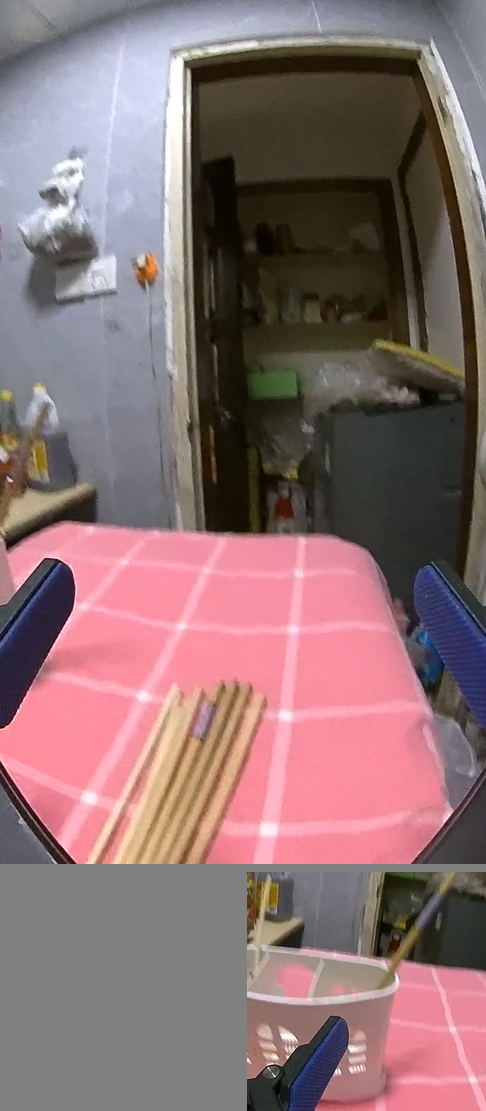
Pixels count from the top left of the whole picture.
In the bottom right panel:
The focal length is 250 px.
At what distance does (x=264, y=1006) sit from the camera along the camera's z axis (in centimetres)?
17.1

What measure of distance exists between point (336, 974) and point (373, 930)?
0.65 m

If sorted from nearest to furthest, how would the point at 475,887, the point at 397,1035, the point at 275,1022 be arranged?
the point at 275,1022 → the point at 397,1035 → the point at 475,887

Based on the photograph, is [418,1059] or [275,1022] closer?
[275,1022]

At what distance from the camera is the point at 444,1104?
0.24 m

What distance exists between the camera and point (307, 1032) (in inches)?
7.33

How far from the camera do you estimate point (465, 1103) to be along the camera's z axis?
0.776 ft

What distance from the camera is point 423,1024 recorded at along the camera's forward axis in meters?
0.36

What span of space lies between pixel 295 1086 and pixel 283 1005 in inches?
3.99

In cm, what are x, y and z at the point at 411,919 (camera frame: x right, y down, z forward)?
(33.0, -53.5, 180.4)

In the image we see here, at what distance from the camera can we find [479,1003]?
41.2cm

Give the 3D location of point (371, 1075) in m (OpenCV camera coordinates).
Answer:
(0.001, 0.081, 0.235)

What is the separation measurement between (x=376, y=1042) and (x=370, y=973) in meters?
0.06

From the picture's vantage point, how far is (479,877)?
3.783 feet

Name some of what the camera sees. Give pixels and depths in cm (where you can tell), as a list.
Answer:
- white perforated utensil basket (298, 1020): 17.9 cm
- purple band (421, 922)
- pale utensil handle (261, 922)
- pink checked tablecloth (445, 1082): 26.6 cm

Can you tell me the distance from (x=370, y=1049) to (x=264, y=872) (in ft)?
2.39

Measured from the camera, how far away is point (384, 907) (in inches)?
78.99

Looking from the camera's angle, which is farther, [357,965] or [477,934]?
[477,934]
